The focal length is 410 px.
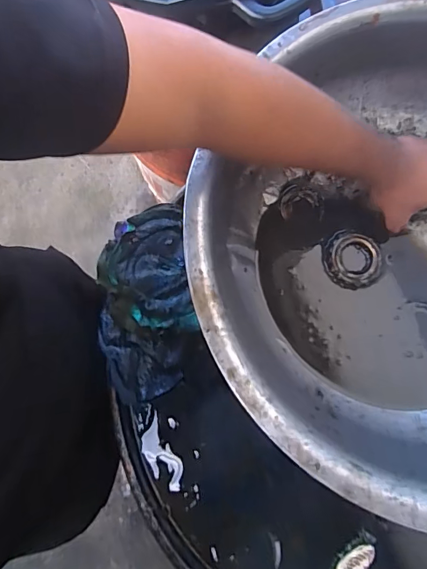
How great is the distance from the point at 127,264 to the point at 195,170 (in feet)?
0.498

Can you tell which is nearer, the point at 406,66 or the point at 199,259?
the point at 199,259

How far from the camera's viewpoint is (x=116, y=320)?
19.76 inches

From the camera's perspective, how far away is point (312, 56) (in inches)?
17.07

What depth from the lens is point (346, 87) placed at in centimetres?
50.1

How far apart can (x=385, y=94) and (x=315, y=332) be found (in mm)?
334

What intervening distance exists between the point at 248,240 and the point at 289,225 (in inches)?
2.48

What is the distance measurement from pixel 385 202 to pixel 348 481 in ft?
0.895

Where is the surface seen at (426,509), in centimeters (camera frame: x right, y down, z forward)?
(17.4, 17.1, 38.1)

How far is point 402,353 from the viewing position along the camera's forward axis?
1.672 ft

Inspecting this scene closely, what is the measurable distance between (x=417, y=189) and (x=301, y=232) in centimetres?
15.1

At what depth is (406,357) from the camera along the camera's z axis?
50.9 cm

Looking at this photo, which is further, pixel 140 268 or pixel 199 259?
pixel 140 268

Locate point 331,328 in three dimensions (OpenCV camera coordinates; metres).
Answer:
(0.143, 0.044, 0.514)

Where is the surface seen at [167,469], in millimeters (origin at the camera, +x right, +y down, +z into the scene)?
(-46, 184, 509)

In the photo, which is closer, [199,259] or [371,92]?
[199,259]

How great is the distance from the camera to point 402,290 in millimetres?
520

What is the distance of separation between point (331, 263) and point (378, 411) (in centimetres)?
16.8

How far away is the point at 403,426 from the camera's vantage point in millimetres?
490

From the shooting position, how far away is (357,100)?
0.521m

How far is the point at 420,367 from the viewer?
507mm
